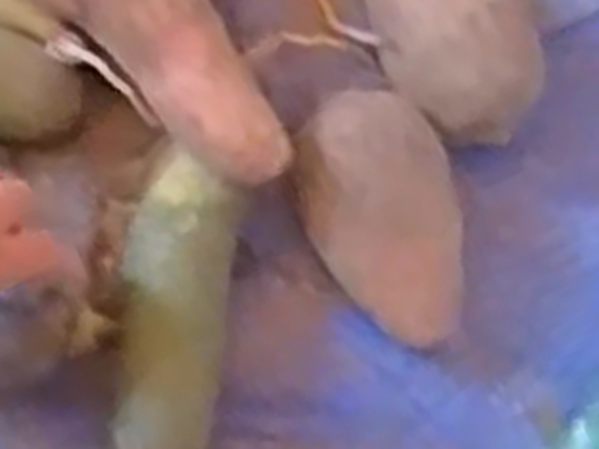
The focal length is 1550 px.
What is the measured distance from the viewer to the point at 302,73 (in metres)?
0.78

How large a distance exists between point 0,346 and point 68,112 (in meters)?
0.14

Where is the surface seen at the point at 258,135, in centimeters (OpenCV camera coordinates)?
(-1.9, -4.0, 69.6)

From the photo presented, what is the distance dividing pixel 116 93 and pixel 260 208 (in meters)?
0.09

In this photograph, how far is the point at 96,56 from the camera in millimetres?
703

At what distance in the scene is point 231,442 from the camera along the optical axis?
0.74m

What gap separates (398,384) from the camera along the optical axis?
29.64 inches

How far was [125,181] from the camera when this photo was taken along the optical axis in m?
0.75

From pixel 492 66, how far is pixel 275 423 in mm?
200

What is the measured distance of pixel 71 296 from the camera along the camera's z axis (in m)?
0.68

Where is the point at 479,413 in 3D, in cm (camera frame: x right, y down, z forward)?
(8.6, 9.1, 75.4)

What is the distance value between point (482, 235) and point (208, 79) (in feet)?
0.57

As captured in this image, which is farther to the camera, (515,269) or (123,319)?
(515,269)

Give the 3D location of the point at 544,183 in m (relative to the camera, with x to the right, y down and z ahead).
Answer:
(0.123, -0.021, 0.796)

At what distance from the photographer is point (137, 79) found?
0.70m

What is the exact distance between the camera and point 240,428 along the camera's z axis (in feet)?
2.43

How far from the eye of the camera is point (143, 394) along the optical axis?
0.69 metres

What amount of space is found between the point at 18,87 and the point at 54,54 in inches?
0.99
